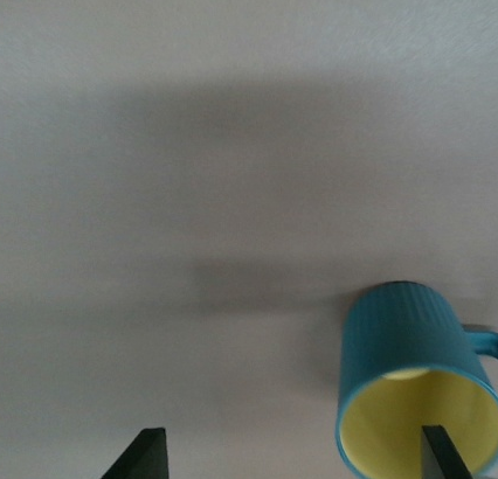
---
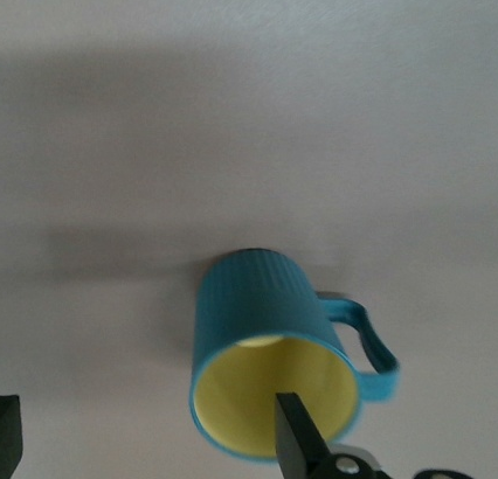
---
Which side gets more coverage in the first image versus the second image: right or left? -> Left
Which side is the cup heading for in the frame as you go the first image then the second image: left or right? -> Left
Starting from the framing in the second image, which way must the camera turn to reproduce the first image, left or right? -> Left
